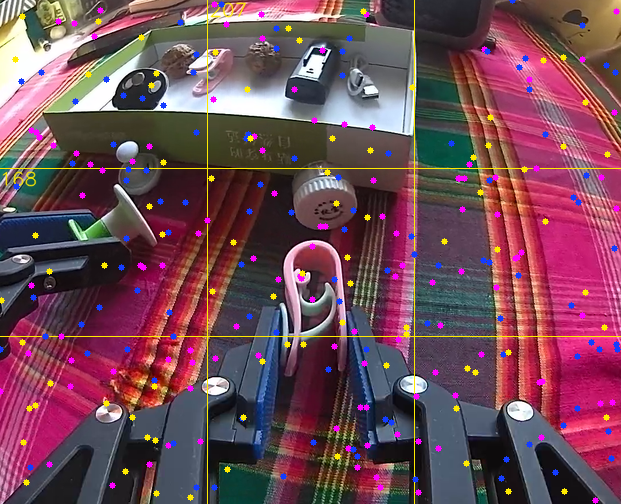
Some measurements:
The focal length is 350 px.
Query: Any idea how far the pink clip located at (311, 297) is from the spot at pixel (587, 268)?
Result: around 0.140 m
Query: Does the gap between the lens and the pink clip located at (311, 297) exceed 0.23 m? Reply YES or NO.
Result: NO
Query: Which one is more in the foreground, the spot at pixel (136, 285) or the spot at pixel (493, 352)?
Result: the spot at pixel (493, 352)
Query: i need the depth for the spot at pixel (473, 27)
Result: around 0.244 m
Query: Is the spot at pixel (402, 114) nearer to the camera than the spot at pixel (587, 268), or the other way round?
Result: the spot at pixel (587, 268)
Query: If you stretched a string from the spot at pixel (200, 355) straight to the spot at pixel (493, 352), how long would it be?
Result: around 0.114 m
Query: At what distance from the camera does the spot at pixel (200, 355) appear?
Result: around 0.128 m
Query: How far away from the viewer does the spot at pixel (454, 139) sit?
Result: around 0.195 m
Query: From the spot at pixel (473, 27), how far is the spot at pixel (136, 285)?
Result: around 0.326 m
